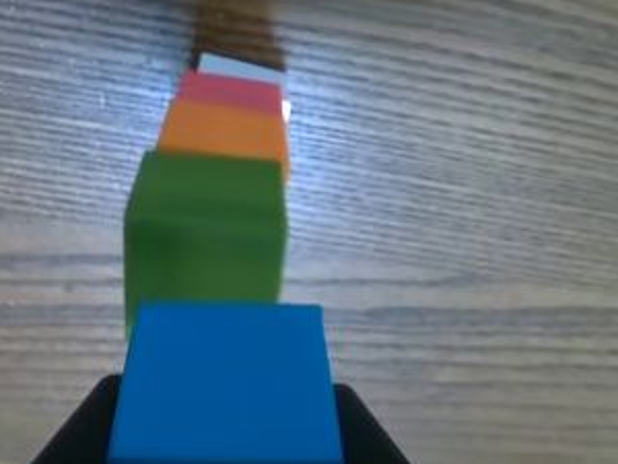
what is distance of the spot at column 569, row 118 to the camera
[A] 21 centimeters
[B] 7 centimeters
[C] 12 centimeters
[D] 37 centimeters
[A]
How long would a straight line from the blue cube near column 225, row 399 to the green cube near column 207, row 246 be?
[A] 1 centimeter
[B] 2 centimeters
[C] 4 centimeters
[C]
For this image, is the blue cube near column 225, row 399 less than 3.6 centimeters away from the camera?
[A] Yes
[B] No
[B]
What's the camera depth reading for the green cube near column 207, row 246?
[A] 6 centimeters
[B] 3 centimeters
[C] 11 centimeters
[C]
Quick one: depth of the spot at column 507, row 69?
[A] 68 centimeters
[B] 37 centimeters
[C] 20 centimeters
[C]
For this image, determine the depth of the spot at column 52, row 242.
[A] 22 centimeters
[B] 15 centimeters
[A]
Which one is more distant from the lens: the spot at column 293, row 229 or the spot at column 324, row 11?
[A] the spot at column 293, row 229
[B] the spot at column 324, row 11
[A]
Give the 3D distance separating the spot at column 293, row 229 and the spot at column 604, row 54.
[A] 11 centimeters
[B] 1 centimeter
[C] 3 centimeters
[D] 5 centimeters
[A]
